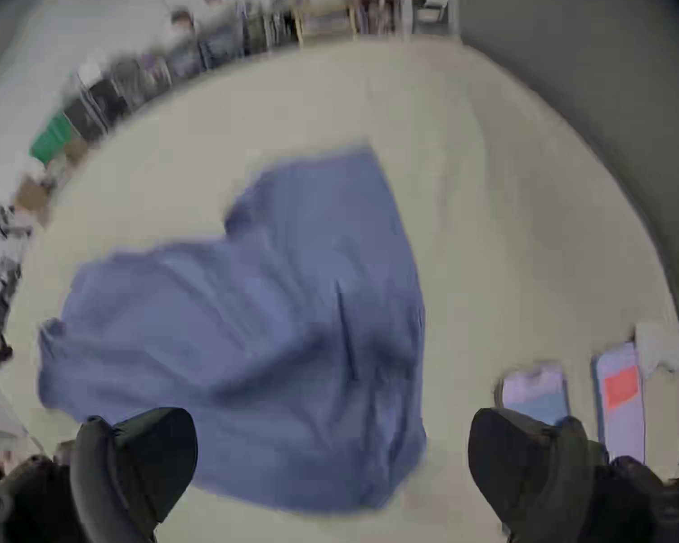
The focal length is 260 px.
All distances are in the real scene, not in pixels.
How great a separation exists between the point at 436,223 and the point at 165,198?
547 millimetres

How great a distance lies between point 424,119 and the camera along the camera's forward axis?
1.450 feet

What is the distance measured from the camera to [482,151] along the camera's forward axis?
1.215 feet

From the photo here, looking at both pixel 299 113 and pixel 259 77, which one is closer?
pixel 299 113

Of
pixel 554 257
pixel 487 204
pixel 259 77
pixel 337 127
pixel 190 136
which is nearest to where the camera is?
pixel 554 257

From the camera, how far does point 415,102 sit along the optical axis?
0.488 metres

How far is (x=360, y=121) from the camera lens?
466 mm

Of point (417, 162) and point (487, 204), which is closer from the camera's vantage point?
point (487, 204)

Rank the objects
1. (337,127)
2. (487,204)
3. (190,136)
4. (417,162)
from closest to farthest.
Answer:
(487,204) < (417,162) < (337,127) < (190,136)

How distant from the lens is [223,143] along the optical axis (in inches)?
21.37

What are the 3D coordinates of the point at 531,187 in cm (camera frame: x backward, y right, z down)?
(-31.4, 29.7, -13.6)

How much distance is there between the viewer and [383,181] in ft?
1.173

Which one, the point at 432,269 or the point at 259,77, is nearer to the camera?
the point at 432,269

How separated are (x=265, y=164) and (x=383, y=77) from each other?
0.498m

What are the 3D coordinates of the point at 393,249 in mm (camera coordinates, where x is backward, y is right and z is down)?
(-302, 65, -26)

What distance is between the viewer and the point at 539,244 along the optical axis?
0.264 m

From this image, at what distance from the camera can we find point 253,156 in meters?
0.465

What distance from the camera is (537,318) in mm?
225

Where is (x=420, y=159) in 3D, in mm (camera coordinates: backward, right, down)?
(-373, 129, -180)

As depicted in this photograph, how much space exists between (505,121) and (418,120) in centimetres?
20.7

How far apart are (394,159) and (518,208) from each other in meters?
0.202

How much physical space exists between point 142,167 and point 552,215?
3.359ft

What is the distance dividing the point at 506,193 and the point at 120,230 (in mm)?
789
